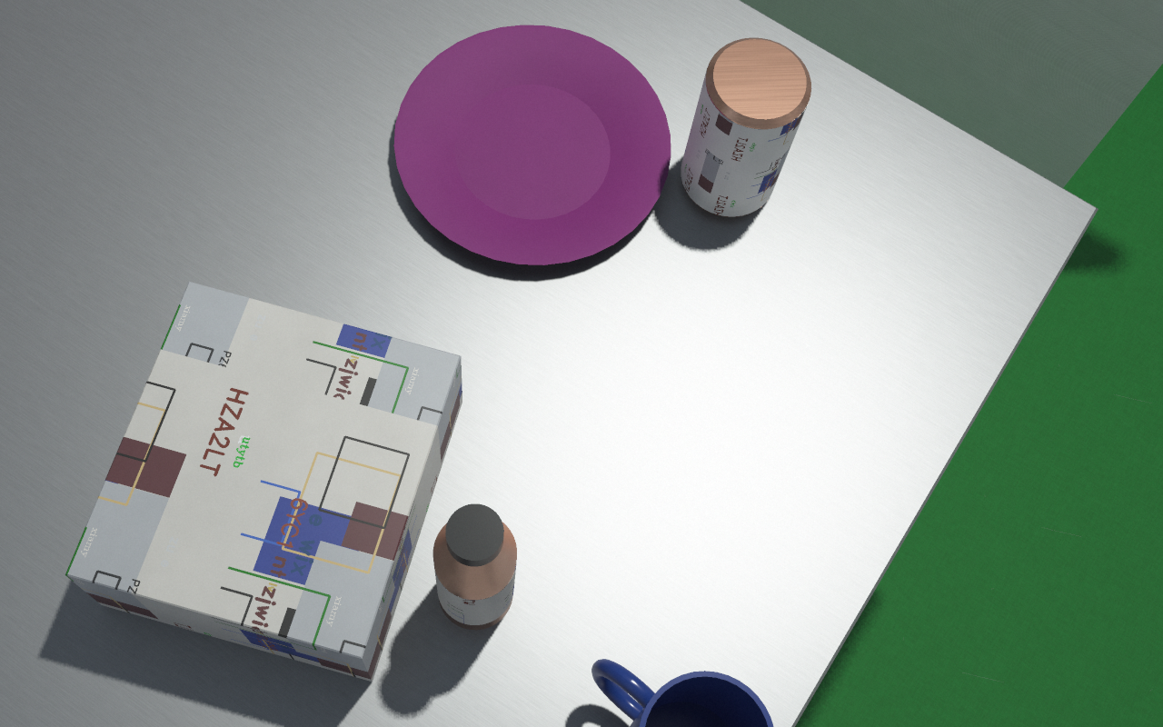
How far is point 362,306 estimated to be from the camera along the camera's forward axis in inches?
35.30

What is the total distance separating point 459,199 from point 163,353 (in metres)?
0.231

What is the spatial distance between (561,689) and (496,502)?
0.398ft

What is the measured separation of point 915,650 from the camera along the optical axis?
60.76 inches

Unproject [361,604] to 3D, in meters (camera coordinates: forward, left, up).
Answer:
(0.744, 0.120, -0.132)

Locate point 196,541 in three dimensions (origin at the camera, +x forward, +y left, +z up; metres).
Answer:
(0.751, 0.212, -0.098)

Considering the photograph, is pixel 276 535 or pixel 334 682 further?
pixel 334 682

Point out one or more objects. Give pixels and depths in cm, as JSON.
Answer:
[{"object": "plate", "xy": [532, 144], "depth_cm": 94.6}, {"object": "can", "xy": [744, 125], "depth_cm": 83.1}]

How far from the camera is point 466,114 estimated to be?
0.952 m

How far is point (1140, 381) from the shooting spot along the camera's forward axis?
1689mm

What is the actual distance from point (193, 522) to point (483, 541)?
174 mm

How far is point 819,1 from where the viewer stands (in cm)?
151.5

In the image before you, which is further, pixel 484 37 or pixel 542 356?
pixel 484 37

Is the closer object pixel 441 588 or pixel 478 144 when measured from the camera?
pixel 441 588

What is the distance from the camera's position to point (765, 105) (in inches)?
32.75

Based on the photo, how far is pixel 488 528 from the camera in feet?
2.299

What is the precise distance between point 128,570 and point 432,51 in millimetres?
431

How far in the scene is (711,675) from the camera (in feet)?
2.382
